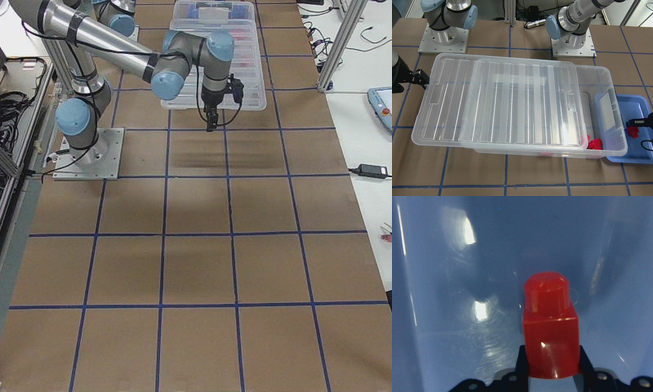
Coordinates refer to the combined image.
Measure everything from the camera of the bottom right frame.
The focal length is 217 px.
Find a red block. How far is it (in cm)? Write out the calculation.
Location: (551, 329)
Edge pixels: (546, 271), (554, 379)
Size in the image = sqrt((554 - 546)^2 + (379 - 271)^2) = 108 px
Actual size: about 6.7 cm
Distance from the camera = focal length * actual size / size in the image = 217 * 6.7 / 108 = 13.5 cm
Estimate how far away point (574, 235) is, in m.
0.14
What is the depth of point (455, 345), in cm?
16.4
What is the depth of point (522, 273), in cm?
15.0
